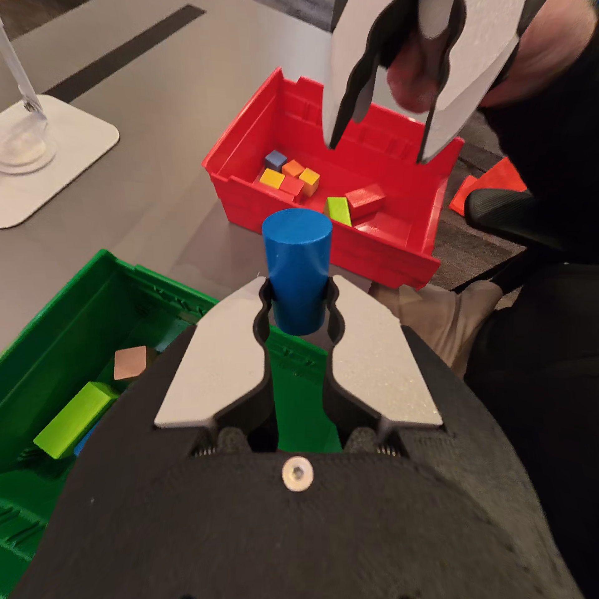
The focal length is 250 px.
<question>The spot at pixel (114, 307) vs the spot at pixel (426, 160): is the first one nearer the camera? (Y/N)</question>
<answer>N</answer>
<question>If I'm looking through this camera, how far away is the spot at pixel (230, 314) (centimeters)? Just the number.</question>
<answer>9.8</answer>
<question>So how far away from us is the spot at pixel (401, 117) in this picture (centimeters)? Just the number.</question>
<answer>34.7</answer>
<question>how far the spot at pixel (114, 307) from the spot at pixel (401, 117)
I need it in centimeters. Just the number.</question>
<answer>43.0</answer>
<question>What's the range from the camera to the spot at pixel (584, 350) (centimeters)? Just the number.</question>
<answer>22.5</answer>
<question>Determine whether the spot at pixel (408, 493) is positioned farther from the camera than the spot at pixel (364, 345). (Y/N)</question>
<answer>N</answer>
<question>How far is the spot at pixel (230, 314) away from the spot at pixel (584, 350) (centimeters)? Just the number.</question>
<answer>31.2</answer>
